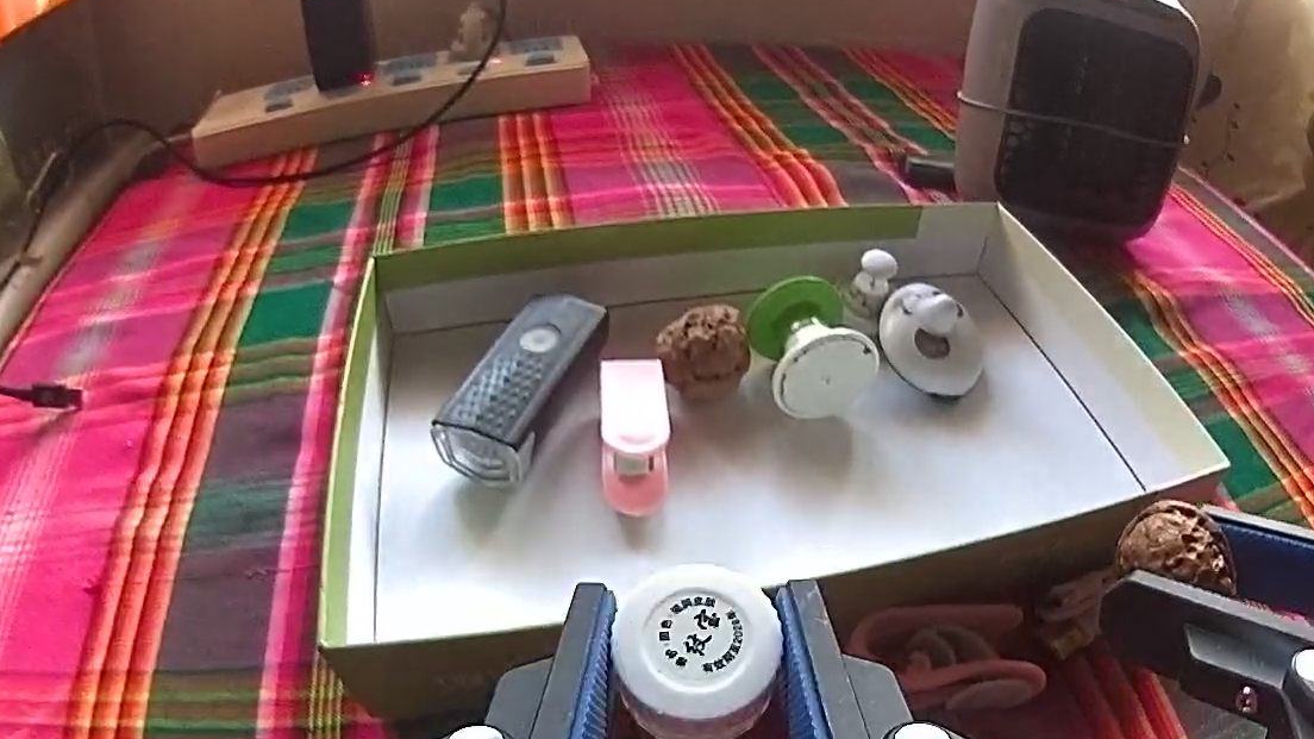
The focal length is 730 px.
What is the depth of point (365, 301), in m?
0.208
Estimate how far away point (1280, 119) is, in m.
0.538
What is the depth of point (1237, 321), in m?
0.289
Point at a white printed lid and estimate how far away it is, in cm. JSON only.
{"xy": [698, 639], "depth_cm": 10.6}
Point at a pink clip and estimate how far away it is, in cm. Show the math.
Location: (632, 382)
Endpoints: (635, 361), (635, 515)
Size in the image = 515 - 361 = 154 px
Real size: about 4.3 cm
Distance = focal length * real size / size in the image = 730 * 4.3 / 154 = 20.4 cm
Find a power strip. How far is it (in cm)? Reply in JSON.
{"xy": [546, 70], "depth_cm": 38.9}
